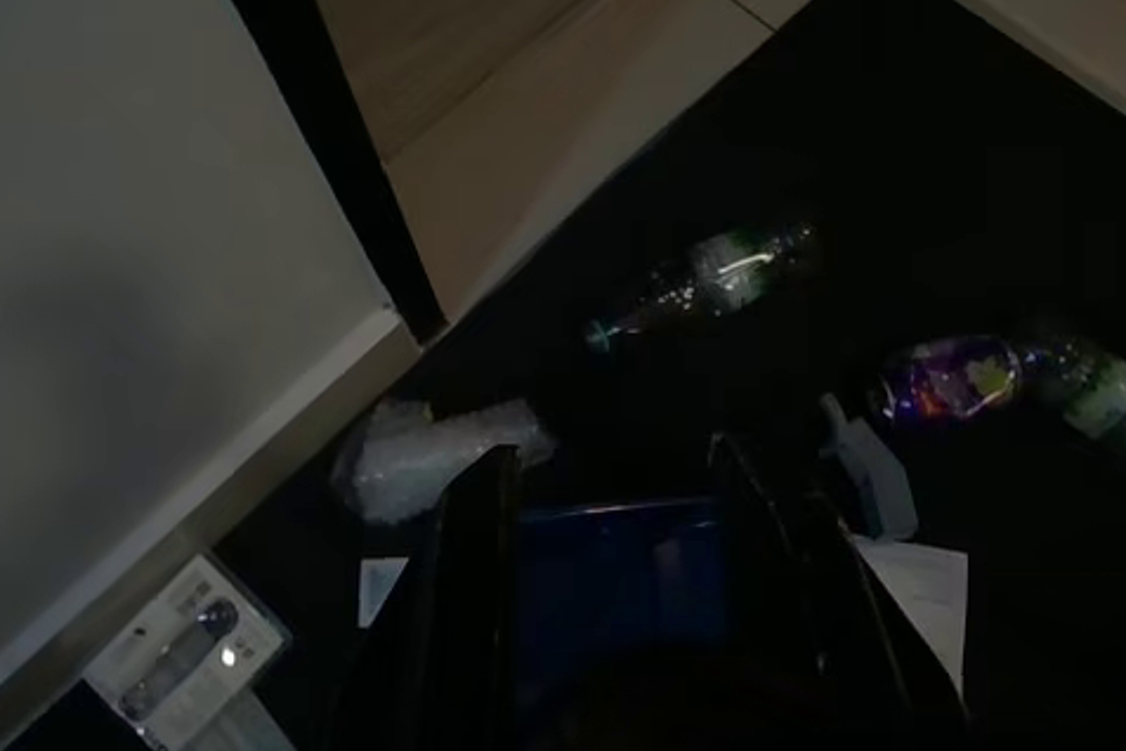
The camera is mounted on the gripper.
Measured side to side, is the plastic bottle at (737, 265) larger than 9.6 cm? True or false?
False.
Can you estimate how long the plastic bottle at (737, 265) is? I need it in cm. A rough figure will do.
19 cm.
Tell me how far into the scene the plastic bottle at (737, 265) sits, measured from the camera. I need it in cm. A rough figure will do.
70 cm.
